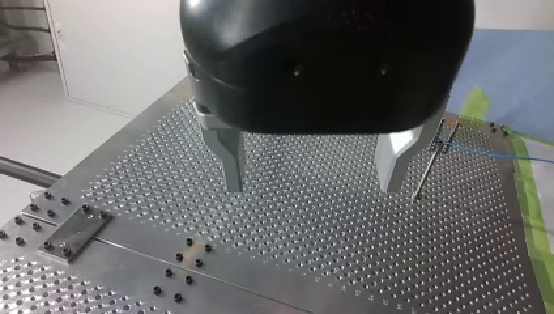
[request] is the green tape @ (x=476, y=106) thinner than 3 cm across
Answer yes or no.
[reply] No.
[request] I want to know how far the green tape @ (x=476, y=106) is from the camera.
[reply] The depth is 41.4 in.
